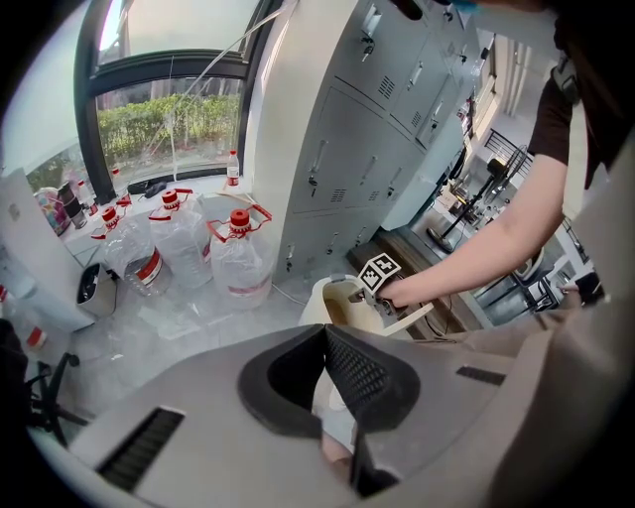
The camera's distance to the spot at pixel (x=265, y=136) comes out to 20 inches.
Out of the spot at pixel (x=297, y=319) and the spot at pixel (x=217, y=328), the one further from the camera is the spot at pixel (x=297, y=319).
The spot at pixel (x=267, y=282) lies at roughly 27 inches from the camera.
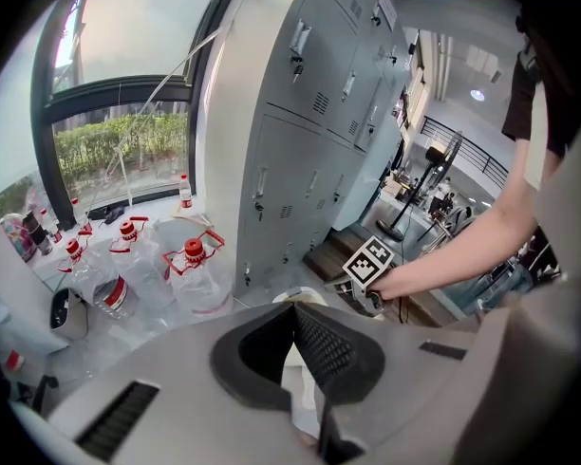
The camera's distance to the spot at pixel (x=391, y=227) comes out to 64 inches.
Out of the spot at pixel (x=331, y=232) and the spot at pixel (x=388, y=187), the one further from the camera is the spot at pixel (x=388, y=187).
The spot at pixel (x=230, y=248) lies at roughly 24 inches from the camera.
